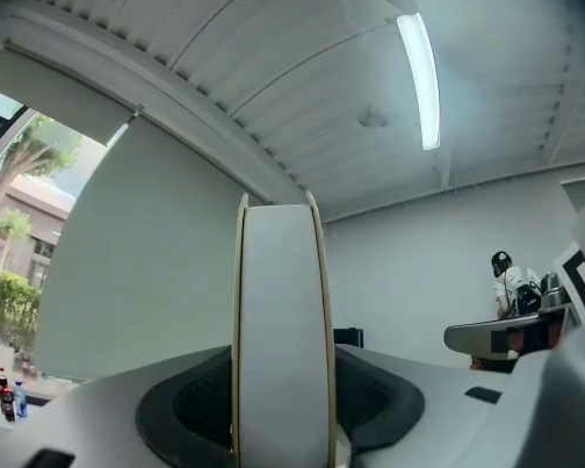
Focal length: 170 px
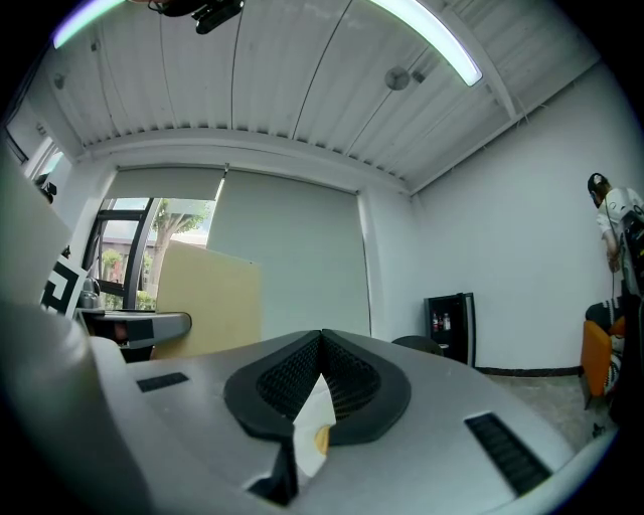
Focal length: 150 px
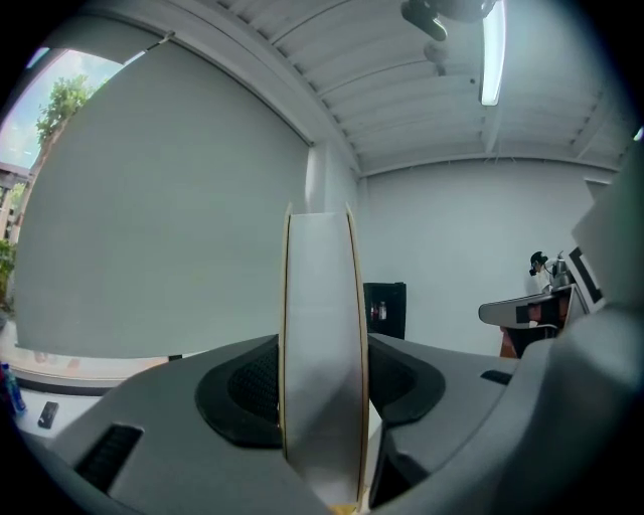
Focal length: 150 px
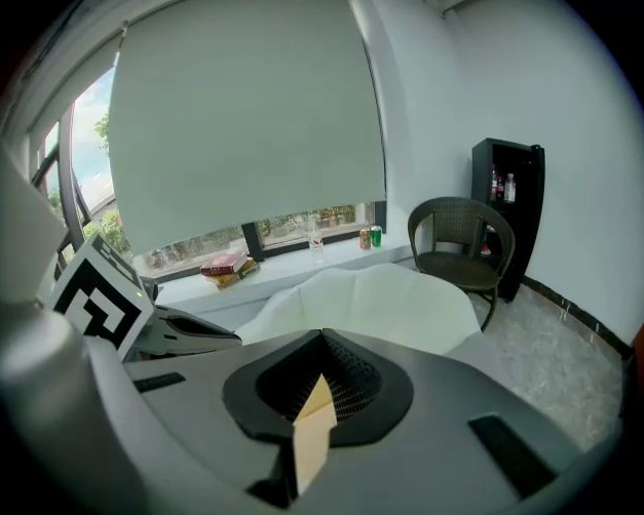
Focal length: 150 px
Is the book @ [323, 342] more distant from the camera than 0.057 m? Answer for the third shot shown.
yes
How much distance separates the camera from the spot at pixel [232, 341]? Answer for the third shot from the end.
0.17 m
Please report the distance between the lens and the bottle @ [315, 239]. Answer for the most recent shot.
0.74 m
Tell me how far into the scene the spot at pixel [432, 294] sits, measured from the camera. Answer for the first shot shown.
1.70 m
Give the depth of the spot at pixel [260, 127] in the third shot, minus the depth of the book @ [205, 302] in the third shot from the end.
0.74 m
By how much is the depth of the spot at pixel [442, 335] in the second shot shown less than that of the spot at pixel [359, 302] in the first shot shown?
0.87 m
